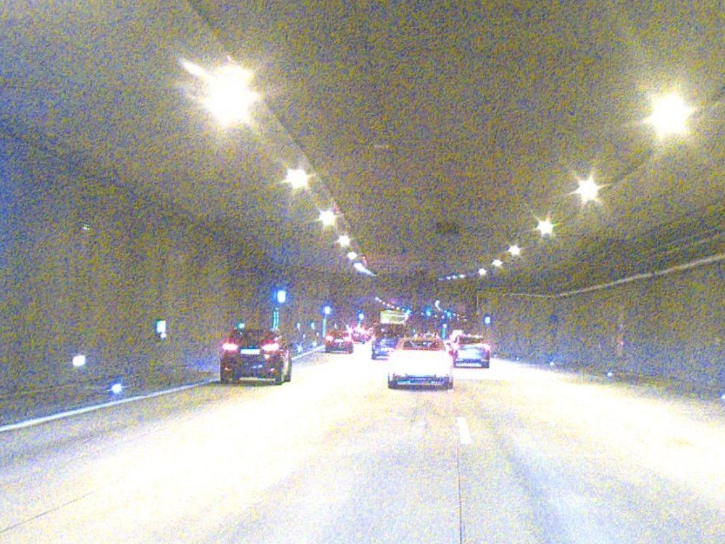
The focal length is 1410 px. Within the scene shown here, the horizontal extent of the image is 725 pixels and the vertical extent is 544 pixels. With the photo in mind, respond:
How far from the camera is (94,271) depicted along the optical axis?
3459 centimetres

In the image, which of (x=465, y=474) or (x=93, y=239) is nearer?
(x=465, y=474)

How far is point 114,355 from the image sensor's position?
37.2 metres

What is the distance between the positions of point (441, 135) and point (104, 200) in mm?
11921

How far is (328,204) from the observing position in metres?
42.8

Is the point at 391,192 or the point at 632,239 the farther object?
the point at 632,239

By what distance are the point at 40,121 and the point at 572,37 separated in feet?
43.1

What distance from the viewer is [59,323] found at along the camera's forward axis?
31.5 metres

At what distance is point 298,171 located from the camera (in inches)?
1319

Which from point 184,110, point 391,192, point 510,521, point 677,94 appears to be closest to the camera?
point 510,521

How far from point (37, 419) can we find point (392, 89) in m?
8.75

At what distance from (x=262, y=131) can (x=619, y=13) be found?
41.2 ft

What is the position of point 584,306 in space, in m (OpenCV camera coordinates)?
(10.86, 1.59, 68.40)

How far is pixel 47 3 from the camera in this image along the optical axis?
17.3 m

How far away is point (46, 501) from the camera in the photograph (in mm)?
13097

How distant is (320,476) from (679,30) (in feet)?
21.0

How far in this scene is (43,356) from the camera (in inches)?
1197

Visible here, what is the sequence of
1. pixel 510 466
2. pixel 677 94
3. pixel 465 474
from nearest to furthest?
1. pixel 465 474
2. pixel 510 466
3. pixel 677 94

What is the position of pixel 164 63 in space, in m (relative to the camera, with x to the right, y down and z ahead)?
(-2.79, -2.83, 20.64)

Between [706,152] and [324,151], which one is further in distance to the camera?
[324,151]

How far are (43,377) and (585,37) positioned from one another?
17.0 meters

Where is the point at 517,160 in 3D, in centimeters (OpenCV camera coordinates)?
(327, -226, 2973)

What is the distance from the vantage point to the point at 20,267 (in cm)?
2856
